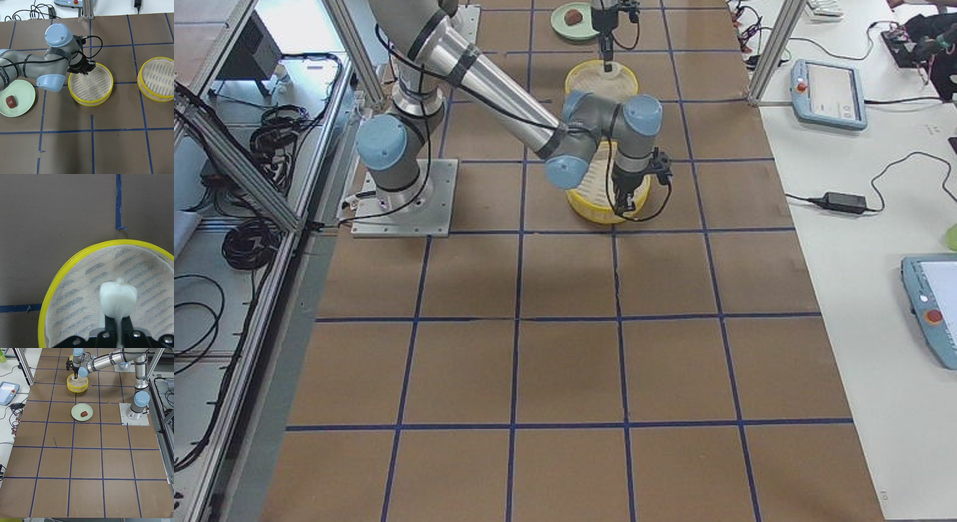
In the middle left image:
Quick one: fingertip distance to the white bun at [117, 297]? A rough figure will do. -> 23mm
